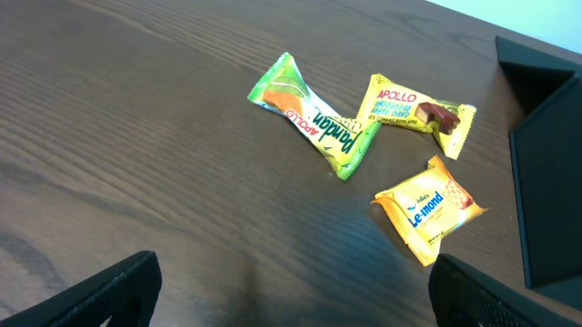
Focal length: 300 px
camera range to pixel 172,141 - 0.247m.
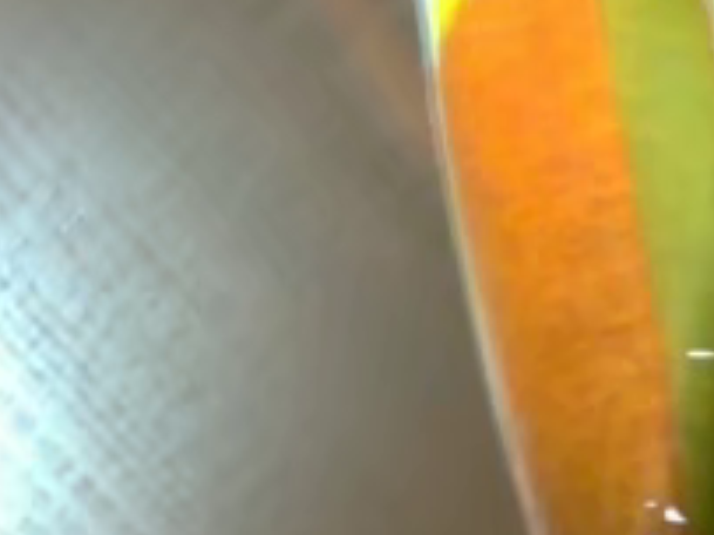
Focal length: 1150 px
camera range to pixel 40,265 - 0.184m.
